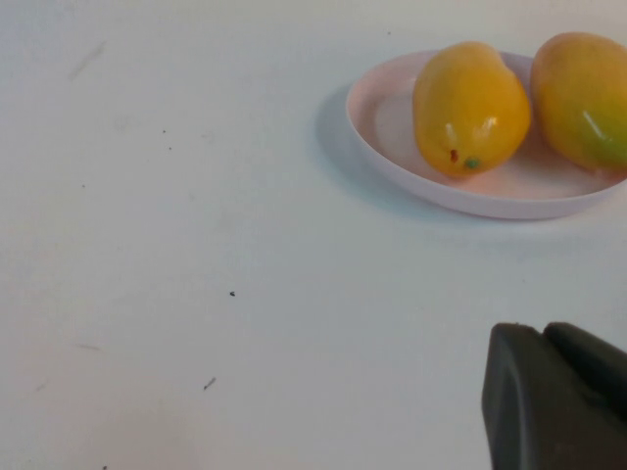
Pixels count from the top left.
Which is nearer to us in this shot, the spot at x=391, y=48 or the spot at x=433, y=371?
spot at x=433, y=371
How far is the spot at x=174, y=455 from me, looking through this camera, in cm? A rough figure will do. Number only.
22
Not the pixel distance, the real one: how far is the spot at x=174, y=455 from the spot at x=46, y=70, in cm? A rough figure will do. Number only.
34
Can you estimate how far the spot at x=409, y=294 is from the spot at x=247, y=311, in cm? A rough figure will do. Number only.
8
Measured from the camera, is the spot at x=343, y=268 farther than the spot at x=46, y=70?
No.
